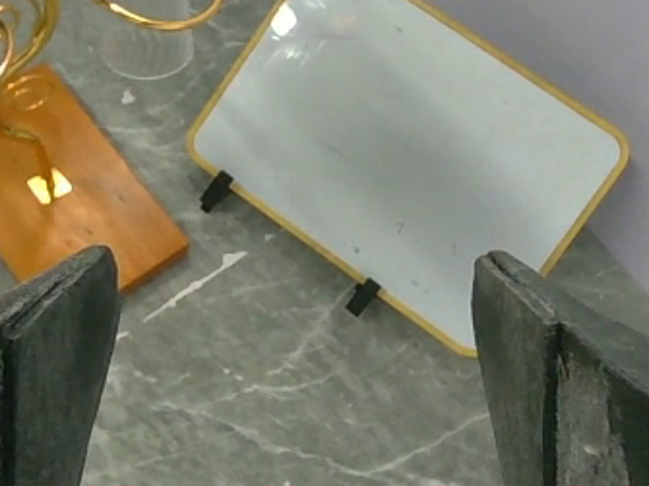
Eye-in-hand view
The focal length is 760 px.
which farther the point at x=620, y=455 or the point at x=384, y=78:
point at x=384, y=78
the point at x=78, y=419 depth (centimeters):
13
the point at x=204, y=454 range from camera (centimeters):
56
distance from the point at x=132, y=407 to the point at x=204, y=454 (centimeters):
6
